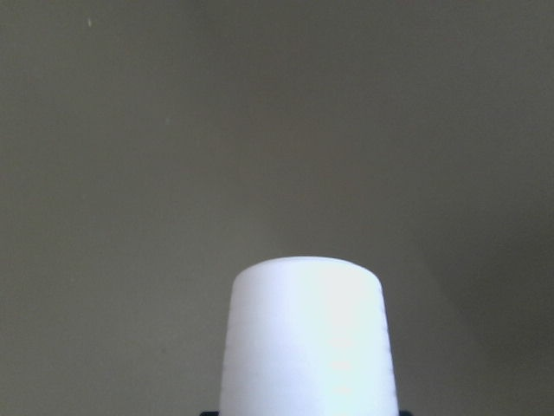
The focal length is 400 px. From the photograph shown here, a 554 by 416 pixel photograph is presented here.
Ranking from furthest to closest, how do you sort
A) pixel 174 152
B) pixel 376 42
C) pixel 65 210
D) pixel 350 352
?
pixel 65 210 > pixel 174 152 > pixel 376 42 > pixel 350 352

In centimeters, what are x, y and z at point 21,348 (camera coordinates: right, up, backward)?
(-21.5, -11.6, -33.5)

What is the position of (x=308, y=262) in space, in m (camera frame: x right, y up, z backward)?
(0.009, -0.016, -0.122)

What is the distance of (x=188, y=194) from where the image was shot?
238mm

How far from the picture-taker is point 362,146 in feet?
0.691

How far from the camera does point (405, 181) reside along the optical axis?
0.714 feet

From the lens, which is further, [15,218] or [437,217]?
[15,218]

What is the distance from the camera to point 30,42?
0.202 metres

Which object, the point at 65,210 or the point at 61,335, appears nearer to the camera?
the point at 65,210

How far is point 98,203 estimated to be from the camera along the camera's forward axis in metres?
0.249

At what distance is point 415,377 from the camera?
298mm

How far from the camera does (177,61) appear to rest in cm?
19.9

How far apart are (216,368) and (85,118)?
20.9cm

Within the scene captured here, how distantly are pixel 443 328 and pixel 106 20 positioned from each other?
26.9 cm

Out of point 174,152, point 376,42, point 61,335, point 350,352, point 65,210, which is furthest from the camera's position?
point 61,335

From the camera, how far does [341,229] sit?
0.238m

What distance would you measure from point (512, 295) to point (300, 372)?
7.95 inches

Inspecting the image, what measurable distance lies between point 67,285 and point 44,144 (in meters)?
0.110

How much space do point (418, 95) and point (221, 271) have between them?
6.28 inches

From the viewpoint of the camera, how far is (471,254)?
23.7cm

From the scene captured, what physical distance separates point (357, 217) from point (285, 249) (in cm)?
4.9

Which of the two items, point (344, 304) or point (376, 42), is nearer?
point (344, 304)

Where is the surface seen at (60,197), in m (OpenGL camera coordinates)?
(-0.135, 0.008, -0.250)
